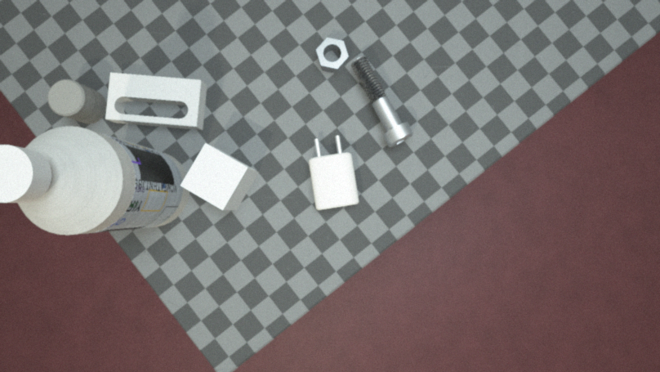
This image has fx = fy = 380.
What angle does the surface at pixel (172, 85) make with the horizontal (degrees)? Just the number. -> 0
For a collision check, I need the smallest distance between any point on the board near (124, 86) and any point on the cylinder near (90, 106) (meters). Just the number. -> 0.008
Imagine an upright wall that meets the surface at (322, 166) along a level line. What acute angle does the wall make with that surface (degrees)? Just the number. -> 90
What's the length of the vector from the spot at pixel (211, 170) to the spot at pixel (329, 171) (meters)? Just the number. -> 0.098
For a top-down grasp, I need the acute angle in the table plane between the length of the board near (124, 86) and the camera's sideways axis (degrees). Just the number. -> 5
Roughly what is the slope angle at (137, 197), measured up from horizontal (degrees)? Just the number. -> 90
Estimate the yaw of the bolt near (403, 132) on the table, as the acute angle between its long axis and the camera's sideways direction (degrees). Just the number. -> 62
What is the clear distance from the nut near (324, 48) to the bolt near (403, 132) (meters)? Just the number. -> 0.006
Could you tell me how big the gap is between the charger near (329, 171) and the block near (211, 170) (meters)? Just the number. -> 0.047
